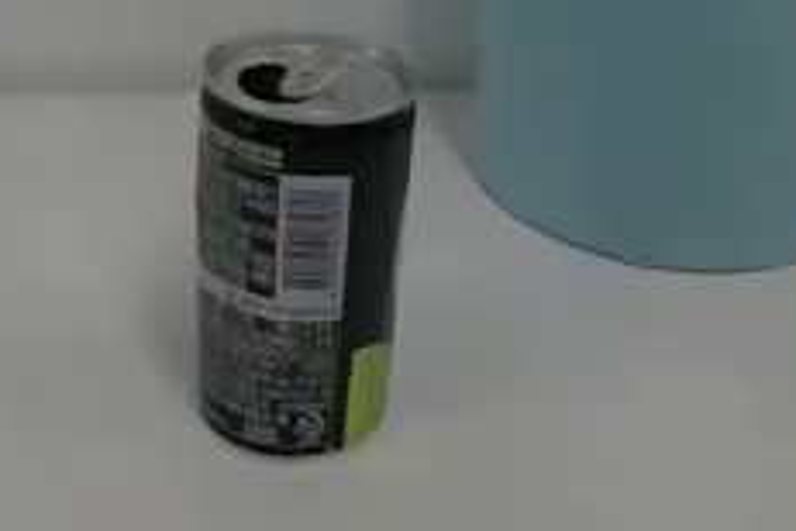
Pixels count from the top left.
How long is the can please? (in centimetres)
Around 11.1 centimeters

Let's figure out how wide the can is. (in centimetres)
Around 5.0 centimeters

